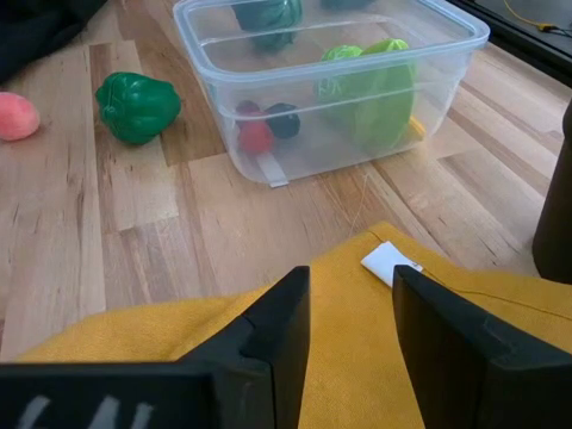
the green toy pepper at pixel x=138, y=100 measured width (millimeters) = 48
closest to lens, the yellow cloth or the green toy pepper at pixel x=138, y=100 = yellow cloth
